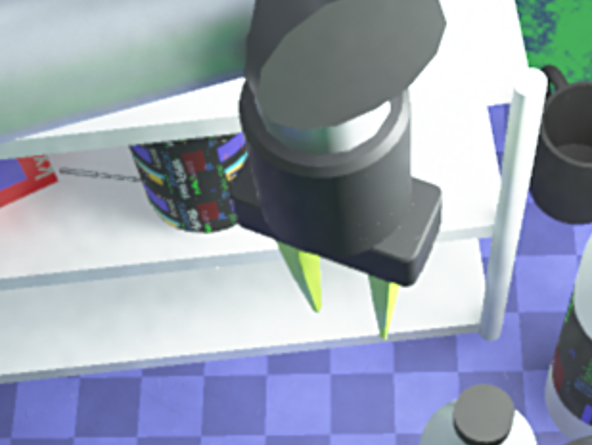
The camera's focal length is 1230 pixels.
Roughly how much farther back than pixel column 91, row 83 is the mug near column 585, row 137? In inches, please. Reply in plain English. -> 20.1 inches.
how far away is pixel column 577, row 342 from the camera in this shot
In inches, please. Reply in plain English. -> I'd estimate 27.0 inches.
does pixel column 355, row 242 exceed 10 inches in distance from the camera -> yes
